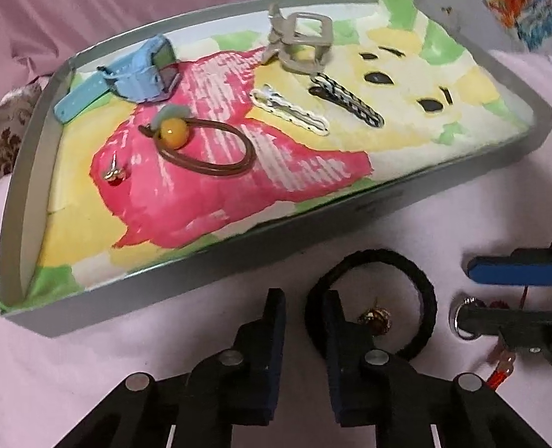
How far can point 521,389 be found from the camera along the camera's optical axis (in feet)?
0.320

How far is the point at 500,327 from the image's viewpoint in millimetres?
97

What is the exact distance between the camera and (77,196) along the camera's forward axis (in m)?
0.153

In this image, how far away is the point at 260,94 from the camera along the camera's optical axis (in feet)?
0.591

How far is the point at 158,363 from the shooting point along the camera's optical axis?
0.373 feet

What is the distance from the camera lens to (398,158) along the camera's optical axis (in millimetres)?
154

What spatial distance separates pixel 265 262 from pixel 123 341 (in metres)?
0.075

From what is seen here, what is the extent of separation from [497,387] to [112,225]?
0.195 meters

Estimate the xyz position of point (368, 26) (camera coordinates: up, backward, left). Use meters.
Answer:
(0.215, -0.269, -0.095)

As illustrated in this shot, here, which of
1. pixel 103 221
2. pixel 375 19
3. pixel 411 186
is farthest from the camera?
pixel 375 19

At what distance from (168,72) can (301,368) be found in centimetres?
20.2

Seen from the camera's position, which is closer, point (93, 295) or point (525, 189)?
point (93, 295)

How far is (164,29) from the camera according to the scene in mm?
233

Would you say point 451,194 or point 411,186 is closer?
point 411,186

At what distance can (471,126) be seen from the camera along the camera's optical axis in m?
0.174

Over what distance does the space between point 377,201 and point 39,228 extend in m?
0.174

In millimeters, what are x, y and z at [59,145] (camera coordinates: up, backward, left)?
(56, -179, 161)

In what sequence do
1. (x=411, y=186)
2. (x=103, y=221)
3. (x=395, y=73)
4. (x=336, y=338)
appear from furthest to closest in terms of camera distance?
(x=395, y=73), (x=103, y=221), (x=411, y=186), (x=336, y=338)

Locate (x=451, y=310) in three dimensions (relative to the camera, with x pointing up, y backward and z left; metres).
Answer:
(-0.041, -0.122, -0.081)

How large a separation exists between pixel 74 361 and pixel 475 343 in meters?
0.189

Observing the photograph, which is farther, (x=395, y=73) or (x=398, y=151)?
(x=395, y=73)

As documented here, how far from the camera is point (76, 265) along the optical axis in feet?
0.387

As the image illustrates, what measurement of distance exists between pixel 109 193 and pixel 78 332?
0.076 m
